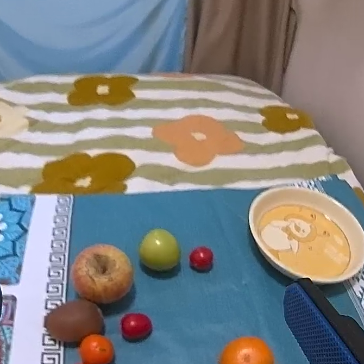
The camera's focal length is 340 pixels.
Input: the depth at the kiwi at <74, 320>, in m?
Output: around 0.33 meters
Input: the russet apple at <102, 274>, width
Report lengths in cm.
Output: around 7 centimeters
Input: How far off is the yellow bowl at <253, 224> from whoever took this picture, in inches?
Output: around 18 inches
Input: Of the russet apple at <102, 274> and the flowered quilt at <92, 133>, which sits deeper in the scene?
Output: the flowered quilt
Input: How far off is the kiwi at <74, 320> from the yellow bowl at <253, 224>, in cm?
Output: around 28 centimeters
